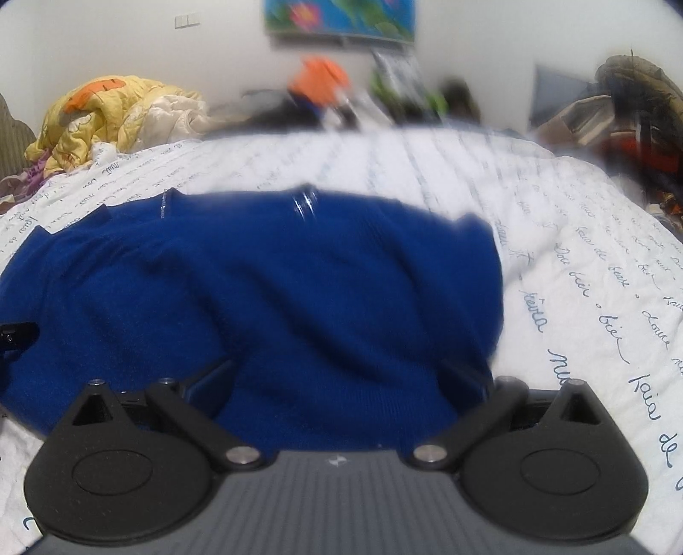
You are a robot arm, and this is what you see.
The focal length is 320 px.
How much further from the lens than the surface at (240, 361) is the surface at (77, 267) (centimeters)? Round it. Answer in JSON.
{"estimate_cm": 6}
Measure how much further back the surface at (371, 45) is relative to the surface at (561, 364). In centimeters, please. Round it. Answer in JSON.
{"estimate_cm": 179}
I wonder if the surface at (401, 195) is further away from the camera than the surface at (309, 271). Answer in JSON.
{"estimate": true}
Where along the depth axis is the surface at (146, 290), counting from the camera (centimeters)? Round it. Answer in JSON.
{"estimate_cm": 18}
